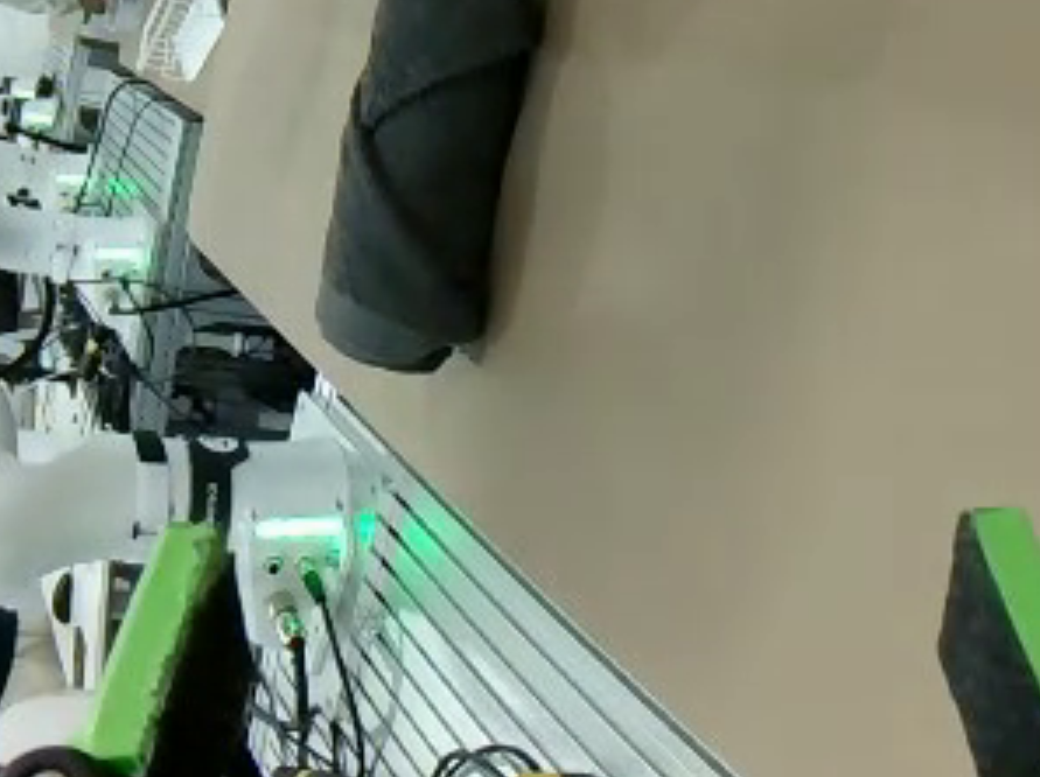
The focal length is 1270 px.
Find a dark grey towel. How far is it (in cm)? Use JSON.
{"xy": [460, 15], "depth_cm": 57.2}
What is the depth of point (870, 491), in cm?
38.3
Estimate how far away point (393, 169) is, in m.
0.580
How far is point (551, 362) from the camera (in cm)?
55.9
